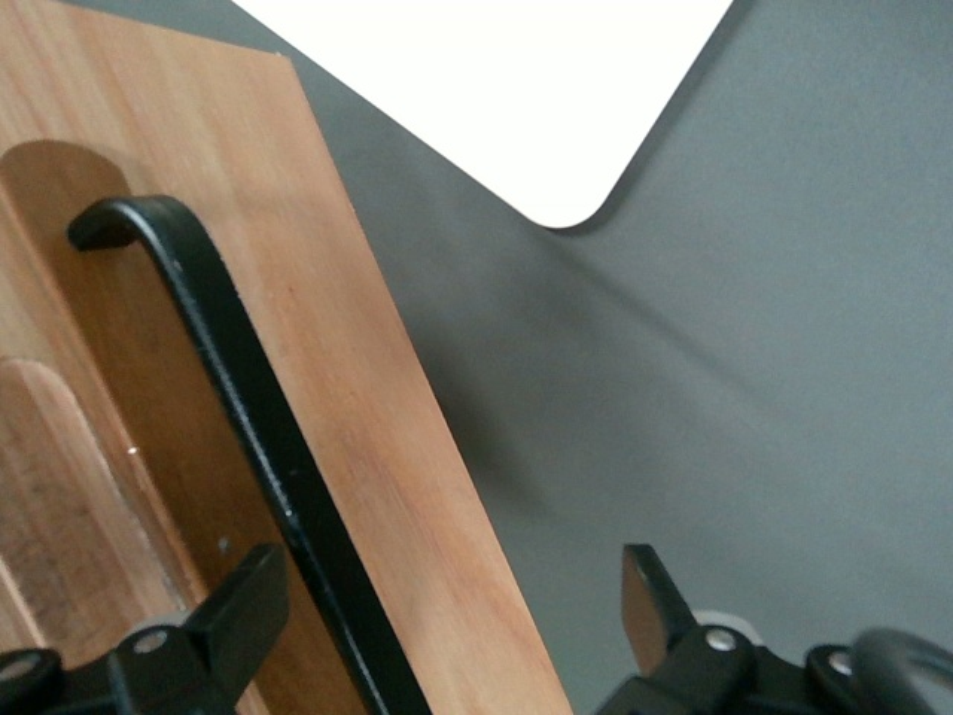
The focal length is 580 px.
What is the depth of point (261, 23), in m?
0.42
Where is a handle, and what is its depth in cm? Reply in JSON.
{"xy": [224, 386], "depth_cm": 12.8}
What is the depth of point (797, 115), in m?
0.29
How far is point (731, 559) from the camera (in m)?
0.37
